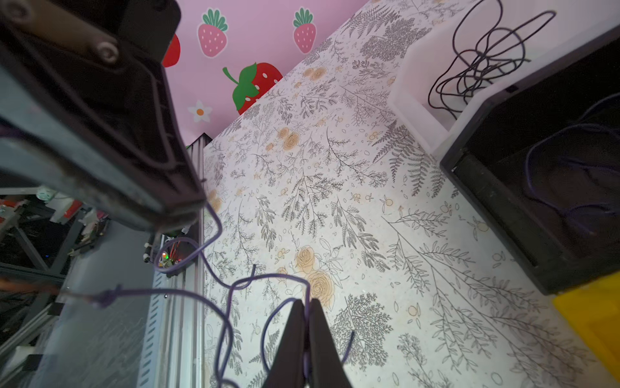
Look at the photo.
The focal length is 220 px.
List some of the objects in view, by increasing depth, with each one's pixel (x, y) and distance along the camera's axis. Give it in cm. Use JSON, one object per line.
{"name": "white plastic bin", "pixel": [428, 57], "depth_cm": 25.5}
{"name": "black cord", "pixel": [483, 67], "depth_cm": 26.5}

